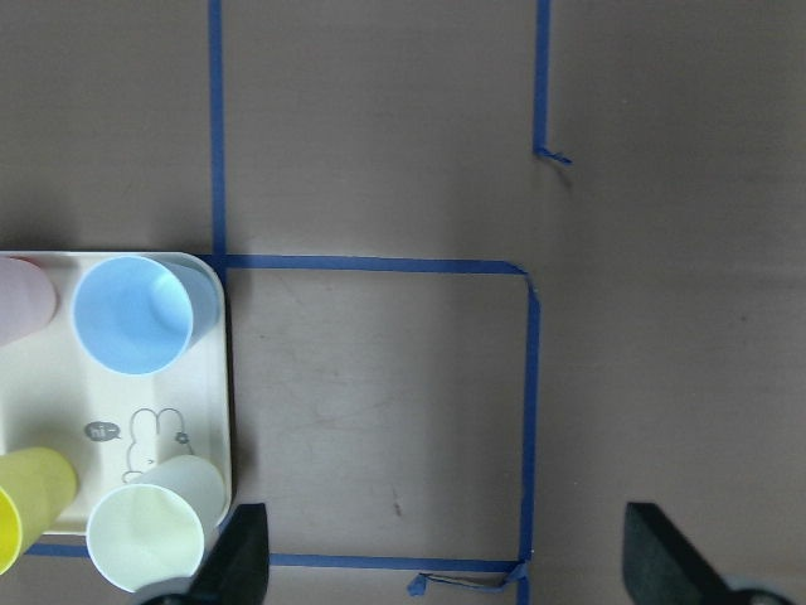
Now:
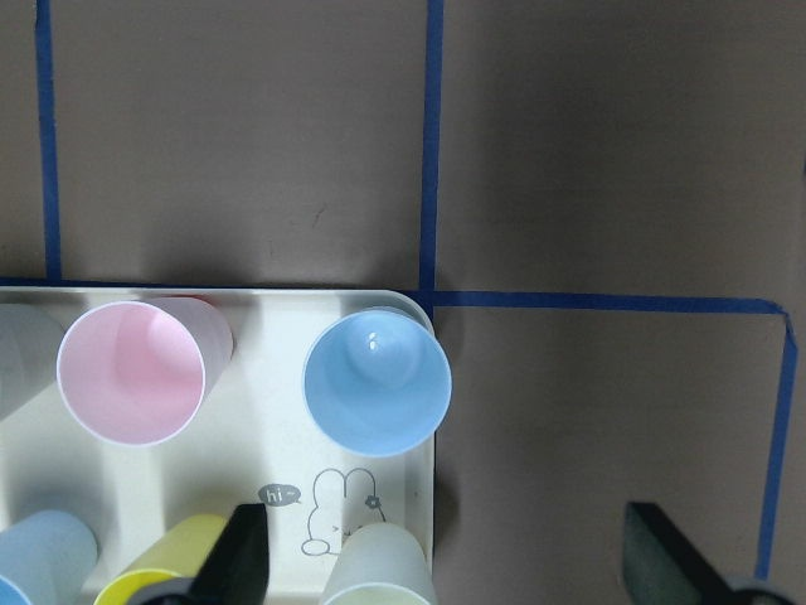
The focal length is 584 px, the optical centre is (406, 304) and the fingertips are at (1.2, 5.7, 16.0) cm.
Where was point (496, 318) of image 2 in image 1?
[279, 277]
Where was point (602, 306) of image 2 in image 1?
[370, 267]
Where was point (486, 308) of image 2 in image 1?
[270, 269]
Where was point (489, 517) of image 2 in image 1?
[282, 454]
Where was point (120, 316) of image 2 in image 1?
out of view
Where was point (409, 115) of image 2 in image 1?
[198, 107]
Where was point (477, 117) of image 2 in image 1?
[254, 109]
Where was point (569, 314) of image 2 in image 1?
[341, 274]
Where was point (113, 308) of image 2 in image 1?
out of view
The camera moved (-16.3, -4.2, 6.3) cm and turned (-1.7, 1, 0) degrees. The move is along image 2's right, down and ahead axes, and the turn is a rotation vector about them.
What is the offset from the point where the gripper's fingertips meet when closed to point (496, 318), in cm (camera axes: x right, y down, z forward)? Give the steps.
In image 1: (279, 277)
Lens distortion: small
Corrected for the turn = (279, 277) rotated by (1.7, -1, 0) degrees = (268, 259)
Parallax in x = 268 - 496 = -228 px
Pixels from centre = 268 - 406 = -138 px
Depth = (focal length * move right - pixels from centre * move ahead) / parallax = (584 * (-16.3) - (-138) * 6.3) / (-228) = (-9519.2 - (-869.4)) / (-228) = -8649.8 / (-228) = 37.9 cm
Right of the camera = (x - centre x) * depth / focal length = (496 - 406) * 37.9 / 584 = 5.8 cm
Down from the camera = (y - centre y) * depth / focal length = (318 - 304) * 37.9 / 584 = 0.9 cm
From the fingertips = (right, down, depth) - fingertips = (5.8, 0.9, 37.9) - (1.2, 5.7, 16.0) = (4.6, -4.8, 21.9) cm
Between the fingers? no
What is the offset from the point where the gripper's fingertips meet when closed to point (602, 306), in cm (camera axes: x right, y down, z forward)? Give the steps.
In image 1: (370, 267)
Lens distortion: small
Corrected for the turn = (370, 267) rotated by (1.7, -1, 0) degrees = (360, 250)
Parallax in x = 360 - 602 = -242 px
Pixels from centre = 360 - 406 = -46 px
Depth = (focal length * move right - pixels from centre * move ahead) / parallax = (584 * (-16.3) - (-46) * 6.3) / (-242) = (-9519.2 - (-289.8)) / (-242) = -9229.4 / (-242) = 38.1 cm
Right of the camera = (x - centre x) * depth / focal length = (602 - 406) * 38.1 / 584 = 12.8 cm
Down from the camera = (y - centre y) * depth / focal length = (306 - 304) * 38.1 / 584 = 0.1 cm
From the fingertips = (right, down, depth) - fingertips = (12.8, 0.1, 38.1) - (1.2, 5.7, 16.0) = (11.6, -5.6, 22.1) cm
Between the fingers? no
